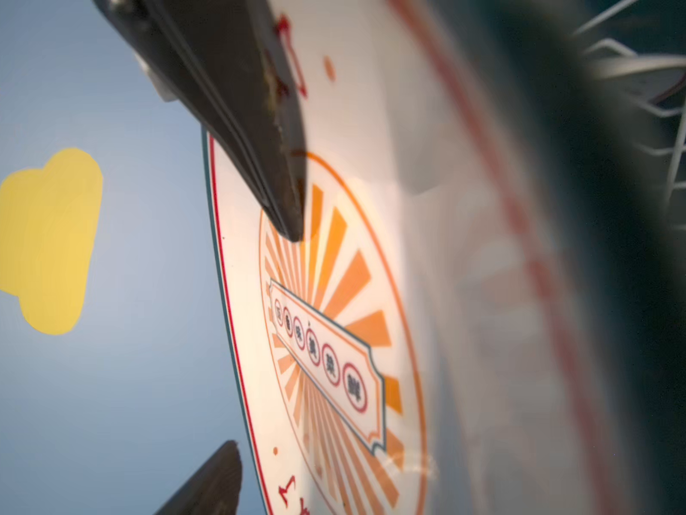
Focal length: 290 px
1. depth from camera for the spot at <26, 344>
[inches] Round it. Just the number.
16
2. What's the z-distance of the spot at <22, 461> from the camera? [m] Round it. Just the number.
0.40
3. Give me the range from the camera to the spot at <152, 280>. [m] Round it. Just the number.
0.46
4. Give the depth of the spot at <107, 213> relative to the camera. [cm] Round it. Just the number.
44
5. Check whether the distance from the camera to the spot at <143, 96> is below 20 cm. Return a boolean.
false
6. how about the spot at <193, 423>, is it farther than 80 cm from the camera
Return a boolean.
false
